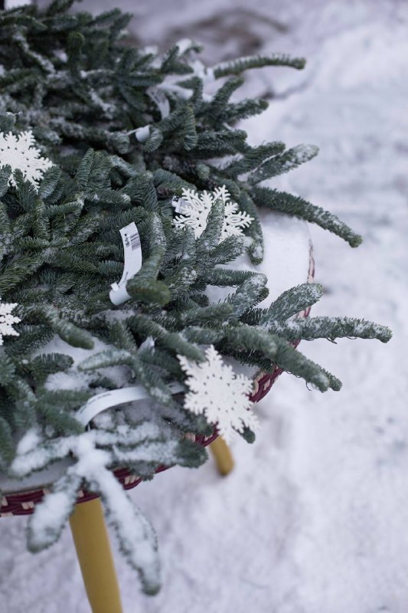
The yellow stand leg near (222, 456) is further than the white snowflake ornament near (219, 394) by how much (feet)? 2.4
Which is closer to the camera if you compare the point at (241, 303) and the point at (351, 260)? point at (241, 303)
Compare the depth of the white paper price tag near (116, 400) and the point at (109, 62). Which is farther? point at (109, 62)
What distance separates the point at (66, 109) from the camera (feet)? 4.6
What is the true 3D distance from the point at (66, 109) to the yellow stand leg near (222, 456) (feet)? 2.3
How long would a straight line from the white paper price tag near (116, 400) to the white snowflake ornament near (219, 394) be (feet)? 0.4
